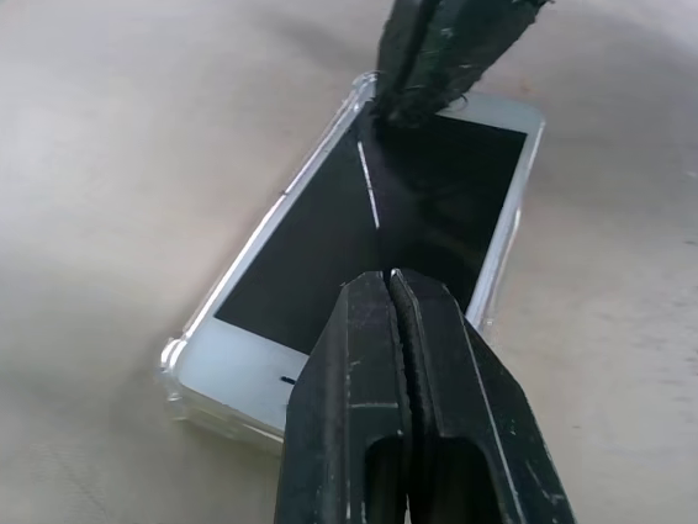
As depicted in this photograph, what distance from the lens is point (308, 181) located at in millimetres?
134

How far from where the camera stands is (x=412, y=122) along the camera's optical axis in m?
0.139

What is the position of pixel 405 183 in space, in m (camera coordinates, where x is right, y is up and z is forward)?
(0.015, 0.021, 0.130)

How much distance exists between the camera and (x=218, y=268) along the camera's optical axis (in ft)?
0.391

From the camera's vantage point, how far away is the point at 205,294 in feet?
0.373

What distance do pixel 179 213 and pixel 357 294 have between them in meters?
0.068

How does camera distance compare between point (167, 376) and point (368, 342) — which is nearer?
point (368, 342)

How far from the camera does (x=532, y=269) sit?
4.93 inches

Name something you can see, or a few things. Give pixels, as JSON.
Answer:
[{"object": "clear plastic phone case", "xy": [175, 361]}]

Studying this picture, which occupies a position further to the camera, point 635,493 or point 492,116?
point 492,116

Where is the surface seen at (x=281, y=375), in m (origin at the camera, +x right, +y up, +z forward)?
(-0.013, -0.023, 0.096)

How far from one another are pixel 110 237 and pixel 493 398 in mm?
102

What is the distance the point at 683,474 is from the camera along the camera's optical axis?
0.099 metres

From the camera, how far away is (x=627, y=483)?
3.84 inches

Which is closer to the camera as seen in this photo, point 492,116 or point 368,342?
point 368,342

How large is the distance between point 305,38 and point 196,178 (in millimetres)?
75

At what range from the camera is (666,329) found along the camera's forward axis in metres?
0.120

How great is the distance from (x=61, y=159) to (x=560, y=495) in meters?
0.143
